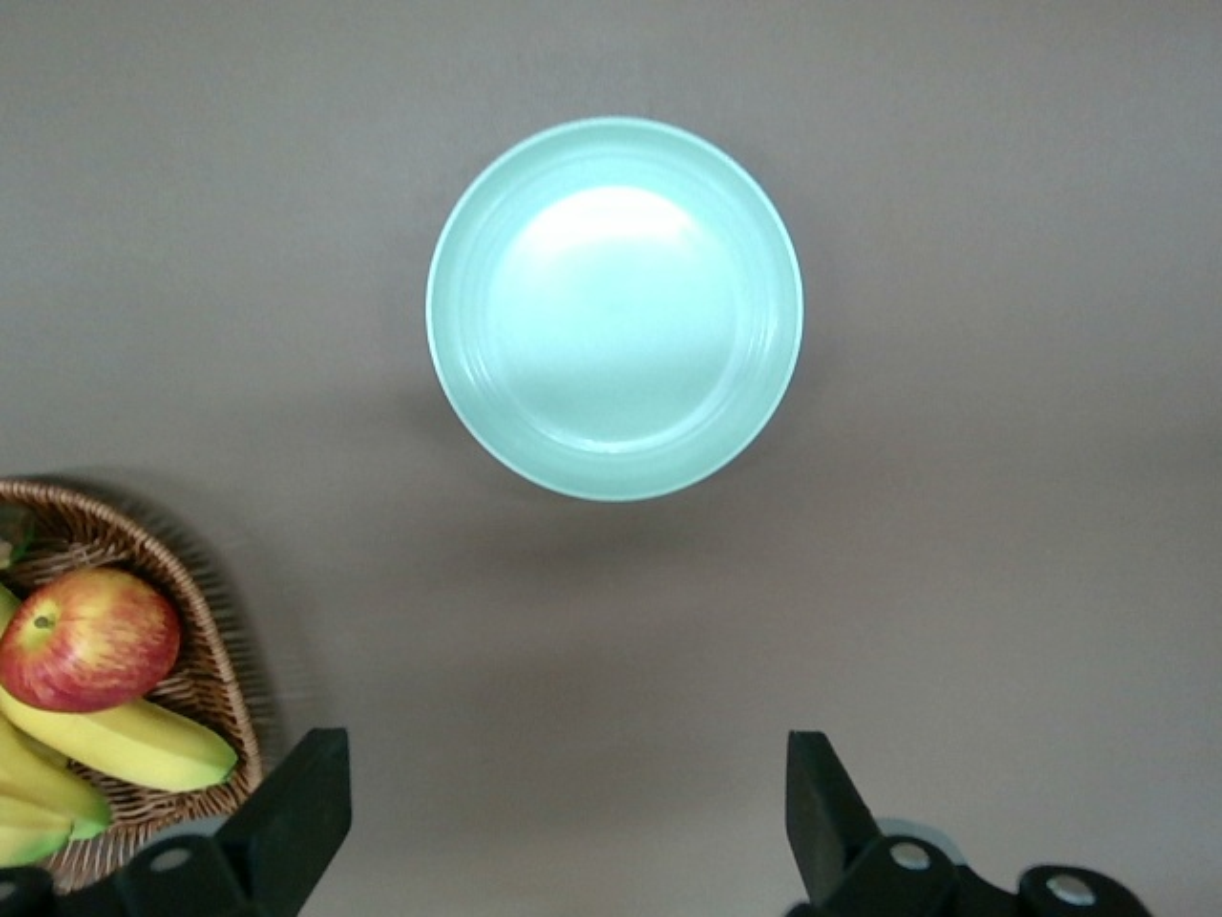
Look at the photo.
I'm curious how wide the pale mint-green plate is. -> Roughly 19.5 centimetres
depth of the brown wicker basket -> Roughly 40.8 centimetres
Depth to the apple, please. -> Roughly 36.5 centimetres
Need depth of the pale mint-green plate from the camera. -> Roughly 40.3 centimetres
I'd like the distance from the camera to the banana at (35, 831). -> Roughly 38.1 centimetres
